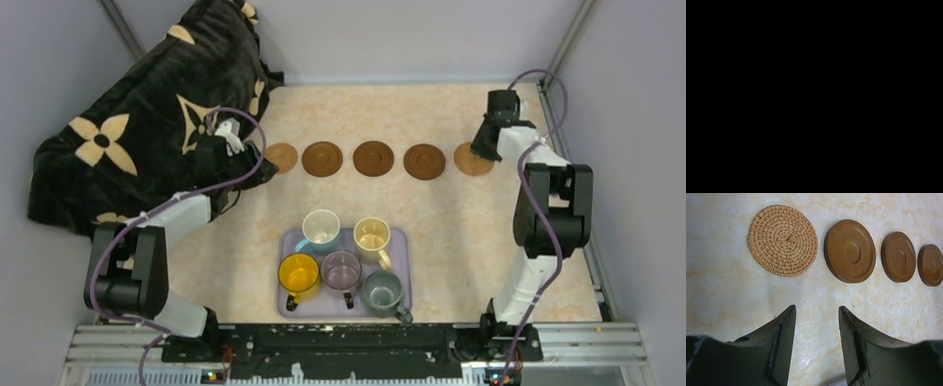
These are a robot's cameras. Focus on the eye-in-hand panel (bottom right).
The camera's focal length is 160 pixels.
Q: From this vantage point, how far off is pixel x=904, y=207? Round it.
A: roughly 37 cm
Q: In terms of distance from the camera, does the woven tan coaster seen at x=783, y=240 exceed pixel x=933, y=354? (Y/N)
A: Y
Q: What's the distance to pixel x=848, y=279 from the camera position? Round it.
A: roughly 26 cm
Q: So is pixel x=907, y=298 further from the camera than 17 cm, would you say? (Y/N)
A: Y
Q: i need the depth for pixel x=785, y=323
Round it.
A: roughly 10 cm
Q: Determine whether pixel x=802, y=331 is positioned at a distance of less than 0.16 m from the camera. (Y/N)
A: N
